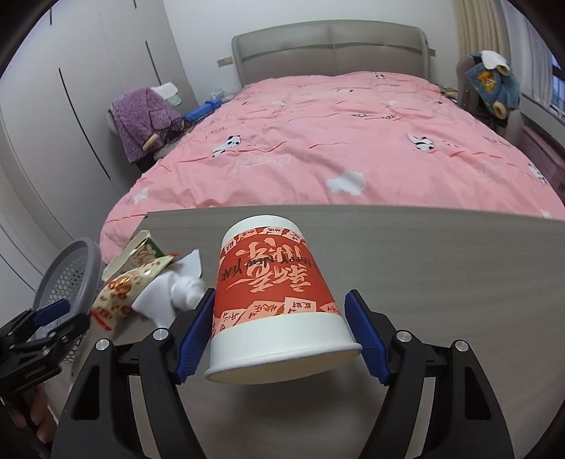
the point at <239, 153> depth from viewpoint (cm) = 54.8
camera-to-point at <142, 199> distance (cm) = 50.8
the point at <388, 213> distance to camera (cm) = 21.7
the point at <449, 137> → the point at <167, 313> length (cm) = 70.4
distance the point at <388, 213> to the point at <239, 153> (cm) = 45.0
the point at <449, 137> camera depth (cm) = 41.6
depth reading for the point at <403, 337> (cm) = 6.8
